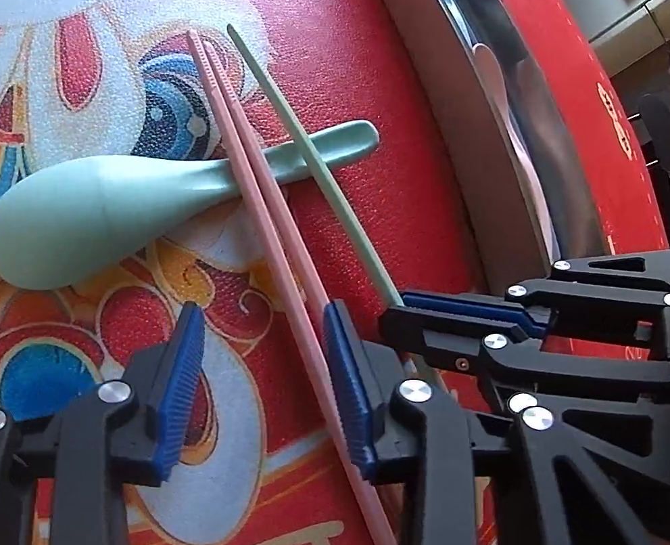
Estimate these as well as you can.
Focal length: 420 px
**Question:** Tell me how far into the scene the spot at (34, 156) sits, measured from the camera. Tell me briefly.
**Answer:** The camera sees the spot at (34, 156) at a depth of 10.7 centimeters.

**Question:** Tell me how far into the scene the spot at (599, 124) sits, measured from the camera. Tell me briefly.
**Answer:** The camera sees the spot at (599, 124) at a depth of 40.8 centimeters.

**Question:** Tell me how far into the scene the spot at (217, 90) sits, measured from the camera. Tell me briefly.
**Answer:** The camera sees the spot at (217, 90) at a depth of 13.7 centimeters.

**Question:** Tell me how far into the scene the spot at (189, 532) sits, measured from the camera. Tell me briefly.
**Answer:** The camera sees the spot at (189, 532) at a depth of 11.4 centimeters.

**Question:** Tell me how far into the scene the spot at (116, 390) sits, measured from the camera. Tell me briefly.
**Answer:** The camera sees the spot at (116, 390) at a depth of 7.4 centimeters.

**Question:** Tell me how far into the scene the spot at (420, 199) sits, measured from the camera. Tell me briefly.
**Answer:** The camera sees the spot at (420, 199) at a depth of 19.6 centimeters.

